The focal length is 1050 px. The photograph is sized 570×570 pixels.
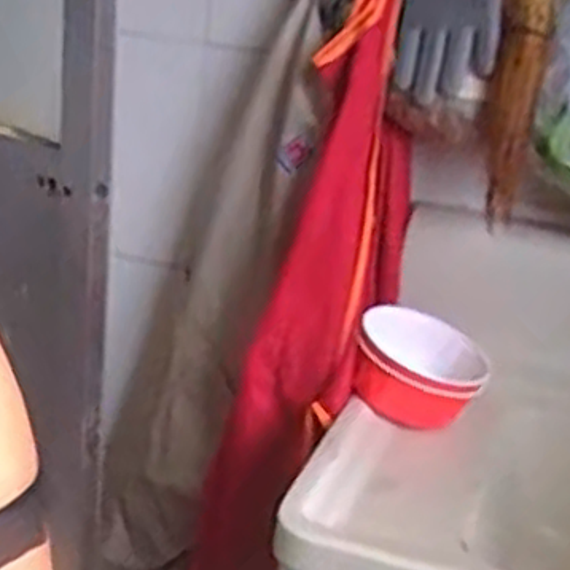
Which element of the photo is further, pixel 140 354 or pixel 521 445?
pixel 140 354

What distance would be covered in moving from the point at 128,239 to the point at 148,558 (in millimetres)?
429

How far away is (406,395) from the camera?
108.8 cm

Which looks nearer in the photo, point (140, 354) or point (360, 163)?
point (360, 163)

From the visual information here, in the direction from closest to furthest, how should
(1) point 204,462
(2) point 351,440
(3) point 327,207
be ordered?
(2) point 351,440, (3) point 327,207, (1) point 204,462

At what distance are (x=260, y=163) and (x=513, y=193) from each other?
0.310m

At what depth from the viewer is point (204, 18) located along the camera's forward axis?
134.8cm

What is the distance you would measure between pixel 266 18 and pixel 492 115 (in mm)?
321

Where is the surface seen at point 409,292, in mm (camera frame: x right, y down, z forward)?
(160, 9, 1348)

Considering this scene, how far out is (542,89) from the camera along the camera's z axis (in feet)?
3.640

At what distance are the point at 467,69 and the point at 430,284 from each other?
0.931 feet

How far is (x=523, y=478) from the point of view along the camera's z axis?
1259 millimetres

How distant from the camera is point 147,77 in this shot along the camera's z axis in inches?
55.56

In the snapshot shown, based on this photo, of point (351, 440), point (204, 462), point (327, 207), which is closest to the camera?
point (351, 440)

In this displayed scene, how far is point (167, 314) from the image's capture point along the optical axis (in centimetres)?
137.5

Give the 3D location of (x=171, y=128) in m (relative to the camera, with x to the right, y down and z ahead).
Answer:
(-0.150, -0.207, 1.389)

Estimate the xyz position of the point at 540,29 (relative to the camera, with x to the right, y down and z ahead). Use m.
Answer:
(0.268, -0.268, 1.103)

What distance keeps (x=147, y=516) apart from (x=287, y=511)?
555 millimetres

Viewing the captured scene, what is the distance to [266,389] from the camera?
3.882ft

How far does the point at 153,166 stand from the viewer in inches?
55.62

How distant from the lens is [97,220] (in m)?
1.125

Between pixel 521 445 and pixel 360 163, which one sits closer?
pixel 360 163

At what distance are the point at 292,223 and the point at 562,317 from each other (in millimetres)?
335
